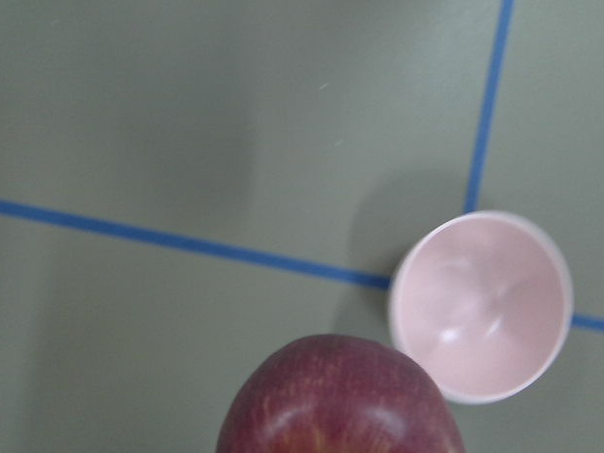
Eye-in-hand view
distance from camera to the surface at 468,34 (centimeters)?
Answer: 34.9 centimeters, roughly.
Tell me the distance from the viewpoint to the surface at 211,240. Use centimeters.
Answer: About 33.5 centimeters from the camera.
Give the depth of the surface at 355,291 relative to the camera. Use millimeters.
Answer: It's 340 millimeters away.
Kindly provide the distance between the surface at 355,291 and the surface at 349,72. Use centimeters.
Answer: That's roughly 16.5 centimeters.
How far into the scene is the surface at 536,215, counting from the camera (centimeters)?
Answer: 34.9 centimeters, roughly.
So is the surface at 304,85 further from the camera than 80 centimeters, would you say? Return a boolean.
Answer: false
